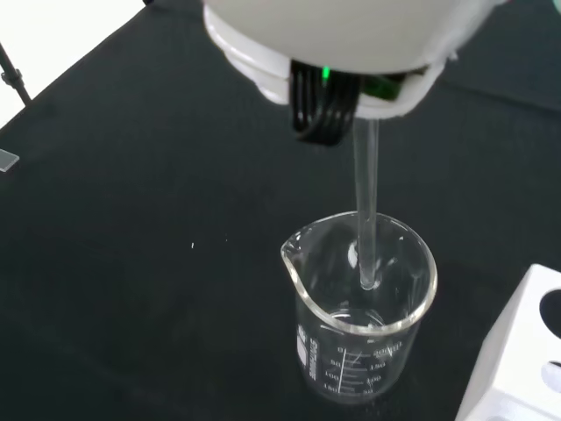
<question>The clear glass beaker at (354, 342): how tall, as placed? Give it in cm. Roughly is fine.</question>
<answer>Around 10 centimeters.</answer>
